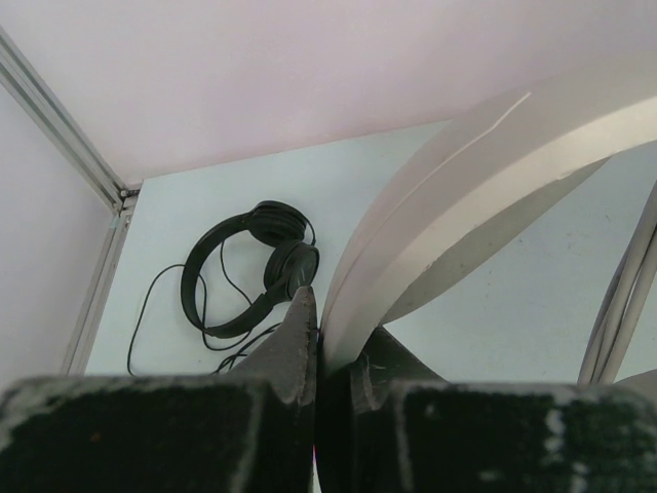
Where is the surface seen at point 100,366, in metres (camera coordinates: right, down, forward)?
(-0.264, 0.138, 0.516)

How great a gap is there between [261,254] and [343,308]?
0.487 m

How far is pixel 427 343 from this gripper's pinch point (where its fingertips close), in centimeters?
32.6

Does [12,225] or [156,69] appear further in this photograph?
[156,69]

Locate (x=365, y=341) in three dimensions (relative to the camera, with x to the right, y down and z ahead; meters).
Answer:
(0.008, 0.019, 0.089)

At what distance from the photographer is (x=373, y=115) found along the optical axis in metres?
0.657

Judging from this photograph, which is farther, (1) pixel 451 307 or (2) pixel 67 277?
(2) pixel 67 277

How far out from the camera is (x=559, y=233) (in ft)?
1.625

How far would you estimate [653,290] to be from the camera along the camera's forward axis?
0.432 meters

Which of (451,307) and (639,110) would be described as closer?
(639,110)

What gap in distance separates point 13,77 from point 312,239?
0.430m

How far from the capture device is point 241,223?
559 millimetres

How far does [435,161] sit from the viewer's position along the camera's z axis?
0.292 ft

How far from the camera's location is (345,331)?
0.088 metres

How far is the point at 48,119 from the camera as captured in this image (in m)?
0.616

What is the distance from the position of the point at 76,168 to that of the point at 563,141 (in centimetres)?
73.9

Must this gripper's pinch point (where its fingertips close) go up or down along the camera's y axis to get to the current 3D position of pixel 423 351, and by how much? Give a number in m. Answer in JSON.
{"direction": "down", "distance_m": 0.088}

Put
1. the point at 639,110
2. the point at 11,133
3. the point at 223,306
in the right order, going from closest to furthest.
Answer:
the point at 639,110
the point at 223,306
the point at 11,133

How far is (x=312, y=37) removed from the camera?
567 millimetres

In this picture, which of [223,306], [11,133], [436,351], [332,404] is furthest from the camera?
[11,133]

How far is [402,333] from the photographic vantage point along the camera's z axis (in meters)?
0.462

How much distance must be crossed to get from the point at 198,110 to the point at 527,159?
2.085 ft

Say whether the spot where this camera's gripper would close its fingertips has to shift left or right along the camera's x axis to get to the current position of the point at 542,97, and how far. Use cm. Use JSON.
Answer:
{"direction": "right", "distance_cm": 3.9}

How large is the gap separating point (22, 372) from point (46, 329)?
0.203 ft

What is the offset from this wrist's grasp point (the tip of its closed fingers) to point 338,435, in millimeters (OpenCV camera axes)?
(-1, 20, -60)

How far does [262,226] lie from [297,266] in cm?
8.2

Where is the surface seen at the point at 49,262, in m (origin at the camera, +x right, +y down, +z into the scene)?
(-0.369, 0.021, 0.593)
